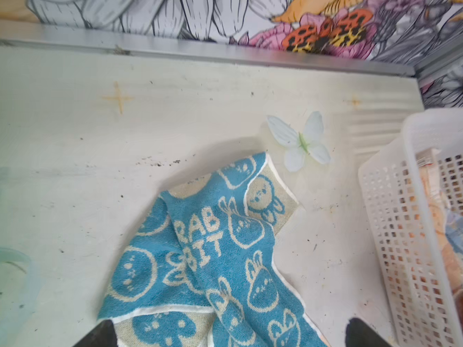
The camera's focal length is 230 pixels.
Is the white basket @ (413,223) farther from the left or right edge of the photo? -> left
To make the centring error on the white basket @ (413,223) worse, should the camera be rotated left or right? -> left
